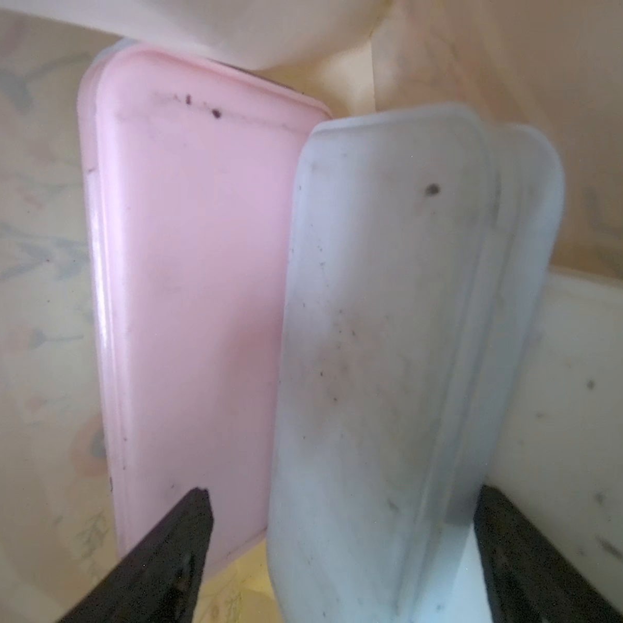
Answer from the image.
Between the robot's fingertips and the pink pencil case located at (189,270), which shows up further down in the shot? the robot's fingertips
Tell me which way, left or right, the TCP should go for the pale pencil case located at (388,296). right
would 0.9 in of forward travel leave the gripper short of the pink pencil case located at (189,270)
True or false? true
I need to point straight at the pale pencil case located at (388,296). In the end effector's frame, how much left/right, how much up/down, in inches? right by 0.4 in; up by 1.9 in
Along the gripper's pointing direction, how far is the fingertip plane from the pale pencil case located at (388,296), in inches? approx. 0.9 in
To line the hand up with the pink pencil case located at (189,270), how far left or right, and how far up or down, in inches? left by 2.0 in; up by 1.8 in
